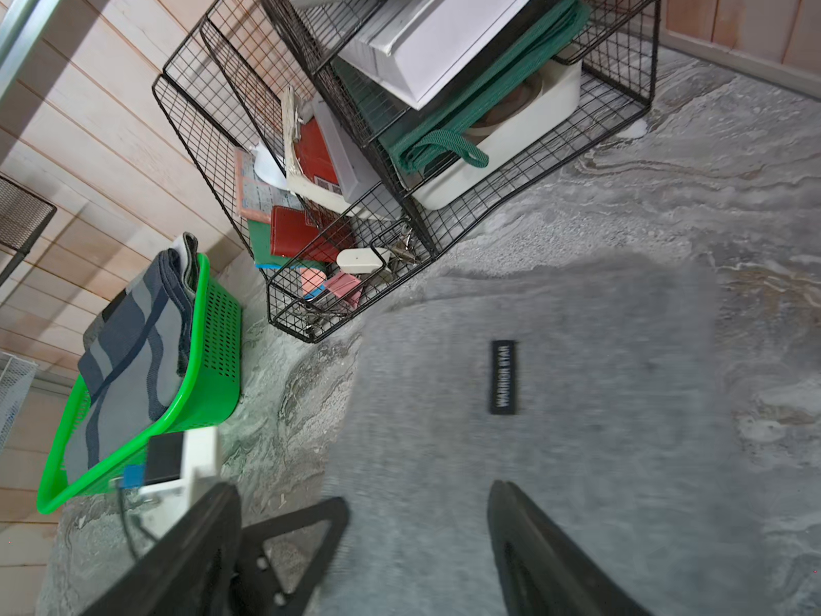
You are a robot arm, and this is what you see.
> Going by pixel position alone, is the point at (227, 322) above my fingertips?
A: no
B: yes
B
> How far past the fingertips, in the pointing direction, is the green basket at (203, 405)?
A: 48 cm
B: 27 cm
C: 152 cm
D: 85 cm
B
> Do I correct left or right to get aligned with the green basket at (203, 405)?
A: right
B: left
B
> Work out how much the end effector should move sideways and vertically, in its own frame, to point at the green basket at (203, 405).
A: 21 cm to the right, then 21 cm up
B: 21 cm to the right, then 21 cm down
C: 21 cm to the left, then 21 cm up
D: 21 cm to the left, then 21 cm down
D
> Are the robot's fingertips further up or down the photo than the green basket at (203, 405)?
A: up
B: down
B
